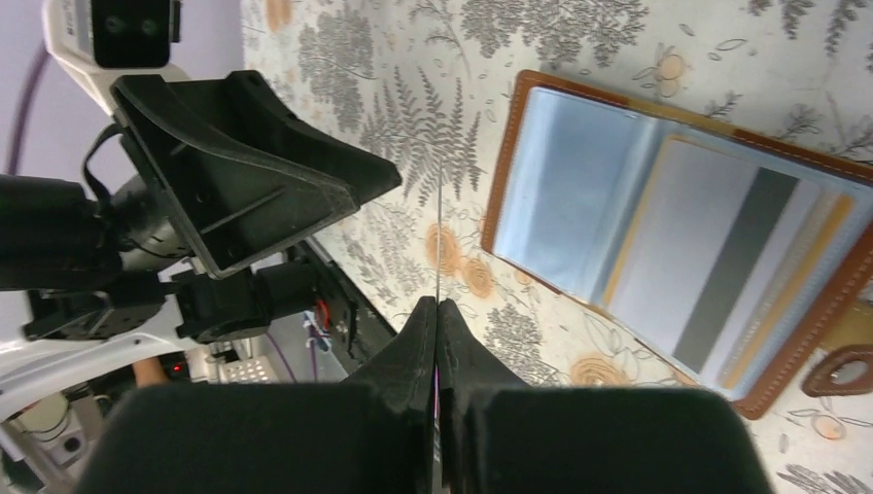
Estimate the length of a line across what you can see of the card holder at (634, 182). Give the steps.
Actual size ~ 15.4 cm
Opposite edges: (491, 194), (847, 304)
Size in the image = sqrt((847 - 491)**2 + (304 - 194)**2) = 373 px
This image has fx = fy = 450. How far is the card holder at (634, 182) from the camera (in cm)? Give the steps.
Distance from the camera = focal length * actual size / size in the image = 450 * 15.4 / 373 = 18.6 cm
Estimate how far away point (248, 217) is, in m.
0.212
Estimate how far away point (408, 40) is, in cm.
31.1
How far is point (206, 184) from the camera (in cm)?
21.1
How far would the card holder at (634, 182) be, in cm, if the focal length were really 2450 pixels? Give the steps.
Distance from the camera = focal length * actual size / size in the image = 2450 * 15.4 / 373 = 101.2 cm
